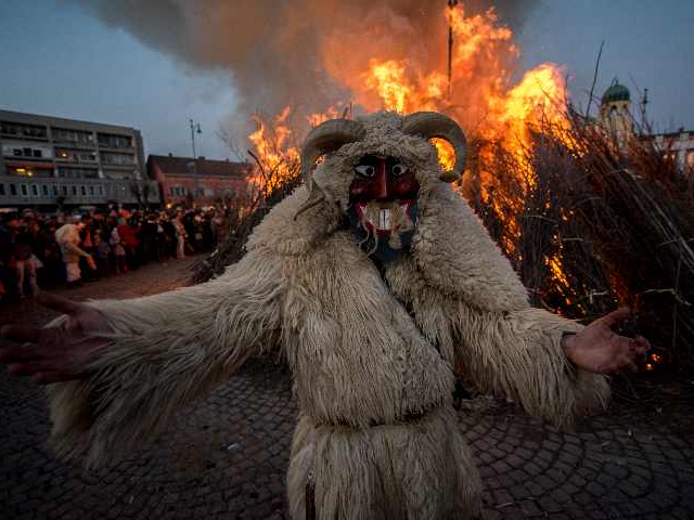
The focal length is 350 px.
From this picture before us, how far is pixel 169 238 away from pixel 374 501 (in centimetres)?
1614

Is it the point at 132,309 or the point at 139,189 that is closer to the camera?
the point at 132,309

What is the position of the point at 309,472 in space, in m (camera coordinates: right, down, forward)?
(-0.17, 0.97, 1.58)

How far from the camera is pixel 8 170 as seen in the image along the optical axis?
164ft

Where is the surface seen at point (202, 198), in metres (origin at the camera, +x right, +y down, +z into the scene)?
(-21.42, -9.10, 51.77)

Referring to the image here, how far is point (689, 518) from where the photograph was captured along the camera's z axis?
8.30ft

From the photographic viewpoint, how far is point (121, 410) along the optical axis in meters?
1.17

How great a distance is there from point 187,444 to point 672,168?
302 inches

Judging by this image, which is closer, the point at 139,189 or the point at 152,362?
the point at 152,362

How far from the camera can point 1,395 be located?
4803 mm

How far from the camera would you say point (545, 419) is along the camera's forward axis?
1.51 m

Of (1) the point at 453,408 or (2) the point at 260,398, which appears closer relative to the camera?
(1) the point at 453,408

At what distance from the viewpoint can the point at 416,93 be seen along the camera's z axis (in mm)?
9515

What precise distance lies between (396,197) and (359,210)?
18 centimetres

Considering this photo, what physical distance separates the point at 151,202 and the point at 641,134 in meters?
61.3

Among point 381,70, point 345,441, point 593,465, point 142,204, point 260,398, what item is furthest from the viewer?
point 142,204

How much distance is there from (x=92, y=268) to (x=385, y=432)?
1270 centimetres

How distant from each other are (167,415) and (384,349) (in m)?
0.87

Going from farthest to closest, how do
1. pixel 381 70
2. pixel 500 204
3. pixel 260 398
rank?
1. pixel 381 70
2. pixel 500 204
3. pixel 260 398

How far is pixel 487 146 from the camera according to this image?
21.9 feet

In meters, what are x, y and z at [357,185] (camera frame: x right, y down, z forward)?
(0.05, -0.34, 1.58)

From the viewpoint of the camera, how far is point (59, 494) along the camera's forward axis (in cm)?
307

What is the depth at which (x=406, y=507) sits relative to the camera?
153 cm
